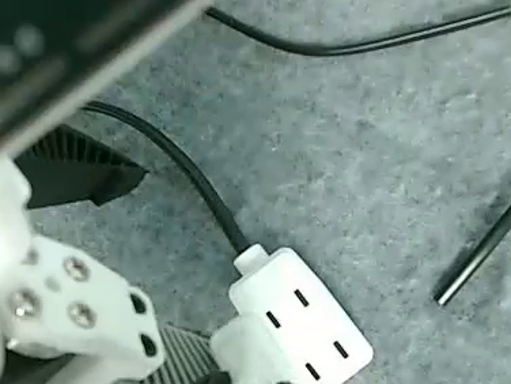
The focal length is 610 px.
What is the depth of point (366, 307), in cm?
22.0
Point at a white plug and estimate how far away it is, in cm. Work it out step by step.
Pixel: (314, 332)
Edge pixels: (243, 254), (342, 383)
Size in pixels = sqrt((342 - 243)**2 + (383 - 254)**2) = 163 px
Actual size ~ 5.6 cm
Distance from the camera = focal length * actual size / size in pixels = 610 * 5.6 / 163 = 21.0 cm
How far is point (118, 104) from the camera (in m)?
0.236
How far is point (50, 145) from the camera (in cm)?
14.7
